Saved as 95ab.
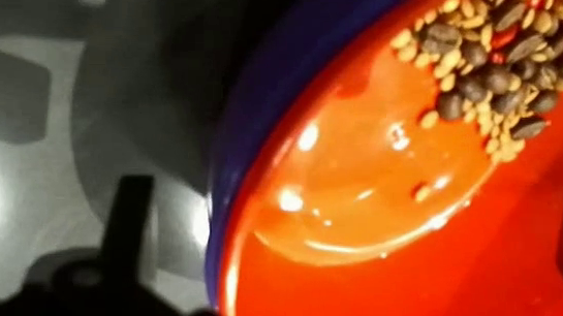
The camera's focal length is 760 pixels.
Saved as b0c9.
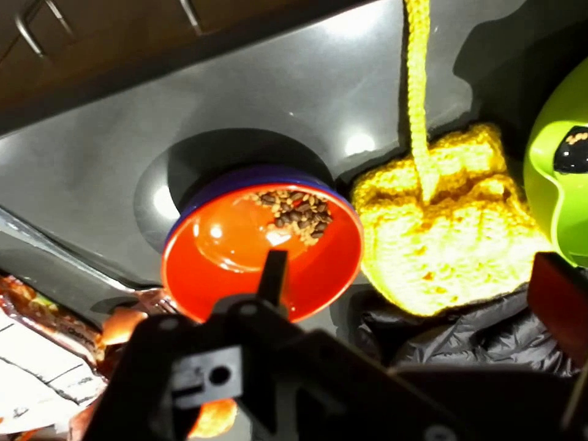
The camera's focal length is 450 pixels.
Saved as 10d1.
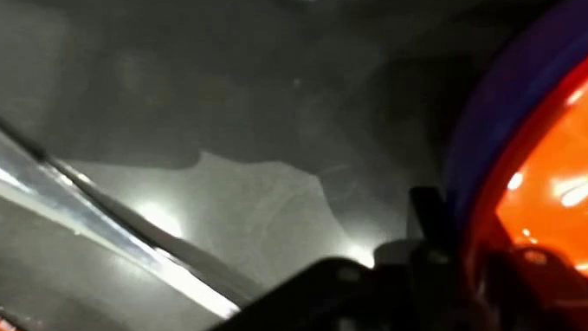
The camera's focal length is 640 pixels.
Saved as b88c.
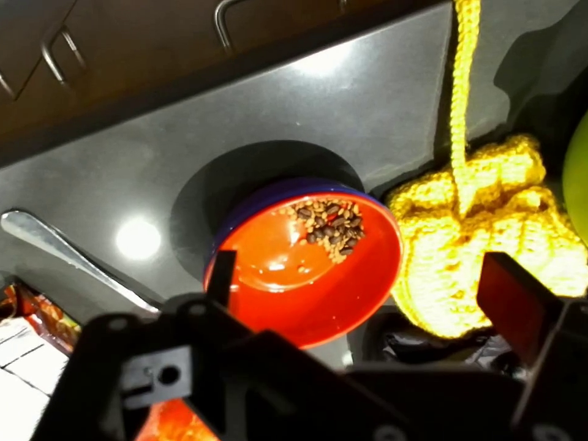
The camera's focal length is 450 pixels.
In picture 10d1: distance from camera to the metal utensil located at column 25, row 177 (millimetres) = 172
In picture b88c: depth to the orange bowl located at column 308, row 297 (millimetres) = 356
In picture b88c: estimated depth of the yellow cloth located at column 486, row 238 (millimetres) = 322
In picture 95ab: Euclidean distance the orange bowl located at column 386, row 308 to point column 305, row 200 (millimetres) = 43
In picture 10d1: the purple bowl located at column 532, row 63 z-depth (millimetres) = 135
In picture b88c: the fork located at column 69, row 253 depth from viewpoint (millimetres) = 303
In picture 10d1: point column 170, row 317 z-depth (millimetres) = 211
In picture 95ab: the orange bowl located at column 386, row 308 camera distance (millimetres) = 233
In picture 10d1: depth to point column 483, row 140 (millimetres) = 136
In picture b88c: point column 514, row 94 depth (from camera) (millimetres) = 312
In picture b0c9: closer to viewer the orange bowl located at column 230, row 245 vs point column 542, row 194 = point column 542, row 194
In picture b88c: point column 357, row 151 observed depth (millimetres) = 310
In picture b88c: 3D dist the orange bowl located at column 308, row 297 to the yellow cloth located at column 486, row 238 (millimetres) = 138
